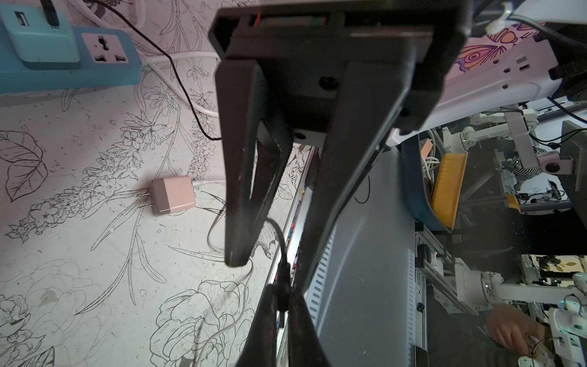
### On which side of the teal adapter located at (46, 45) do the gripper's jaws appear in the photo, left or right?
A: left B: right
B: right

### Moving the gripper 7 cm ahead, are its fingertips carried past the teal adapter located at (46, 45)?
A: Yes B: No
B: No

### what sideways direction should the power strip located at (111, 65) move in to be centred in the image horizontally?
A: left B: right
B: right

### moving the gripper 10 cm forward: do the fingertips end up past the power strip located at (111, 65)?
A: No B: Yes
A: No

